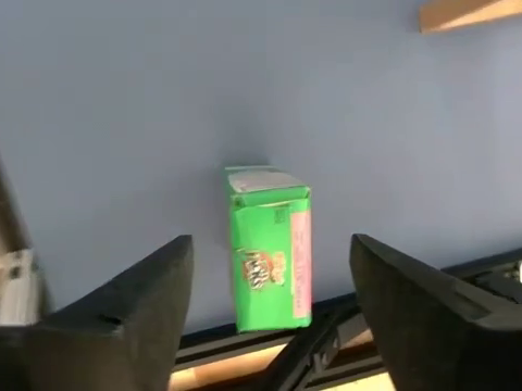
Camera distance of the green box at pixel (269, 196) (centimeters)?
17.8 centimeters.
